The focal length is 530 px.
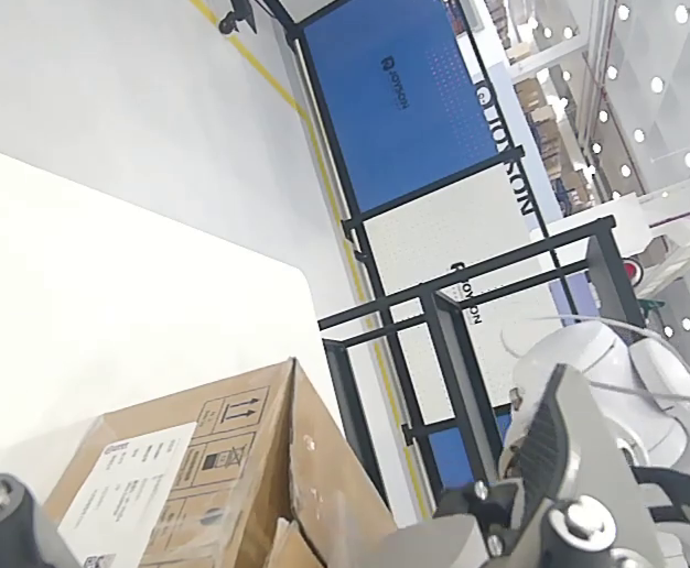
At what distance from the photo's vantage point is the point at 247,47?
2.904m

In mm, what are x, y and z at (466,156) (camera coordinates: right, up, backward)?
(700, 729, -3230)

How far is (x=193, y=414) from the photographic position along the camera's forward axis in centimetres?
31.6

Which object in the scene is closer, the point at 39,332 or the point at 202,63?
the point at 39,332

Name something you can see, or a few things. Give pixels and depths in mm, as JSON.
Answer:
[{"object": "white label", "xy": [139, 476], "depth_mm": 282}]

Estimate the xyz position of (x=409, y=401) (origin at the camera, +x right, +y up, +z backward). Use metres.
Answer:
(0.385, -0.700, -3.144)

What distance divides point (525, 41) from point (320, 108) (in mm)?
2315

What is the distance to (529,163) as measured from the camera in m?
3.207

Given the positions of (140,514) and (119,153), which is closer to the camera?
(140,514)

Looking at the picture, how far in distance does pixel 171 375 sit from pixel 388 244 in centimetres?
292.0

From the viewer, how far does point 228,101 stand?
2430mm

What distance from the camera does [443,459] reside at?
3004 mm

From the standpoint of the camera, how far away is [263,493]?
0.243 meters

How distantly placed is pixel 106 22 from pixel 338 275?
167.4cm

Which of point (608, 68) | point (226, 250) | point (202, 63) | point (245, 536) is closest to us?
point (245, 536)

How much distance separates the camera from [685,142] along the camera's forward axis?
469.7 centimetres

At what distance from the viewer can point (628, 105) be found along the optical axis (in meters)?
4.905

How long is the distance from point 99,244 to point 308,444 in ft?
0.847
